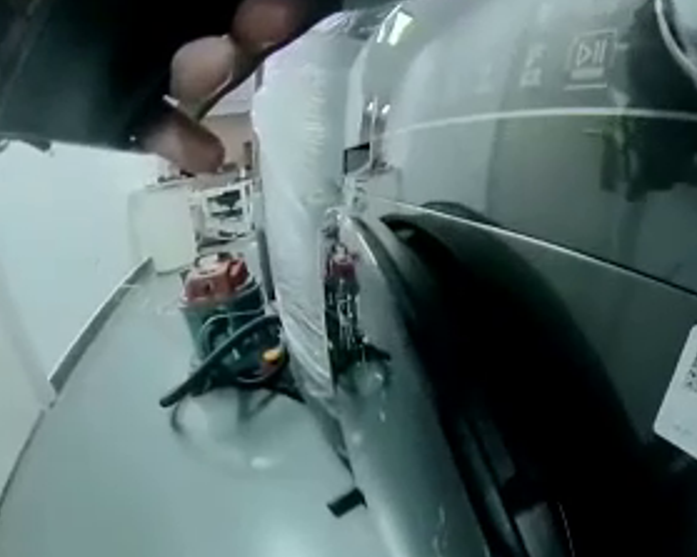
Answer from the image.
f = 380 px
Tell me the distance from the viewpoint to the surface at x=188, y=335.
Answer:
about 1.73 metres
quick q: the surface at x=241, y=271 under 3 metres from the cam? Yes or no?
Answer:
yes
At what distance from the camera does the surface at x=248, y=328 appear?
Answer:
about 1.32 metres
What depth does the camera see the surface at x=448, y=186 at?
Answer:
about 0.18 metres
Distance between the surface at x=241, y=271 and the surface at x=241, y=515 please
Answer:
about 0.90 metres
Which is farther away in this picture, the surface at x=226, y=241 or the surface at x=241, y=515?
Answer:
the surface at x=226, y=241
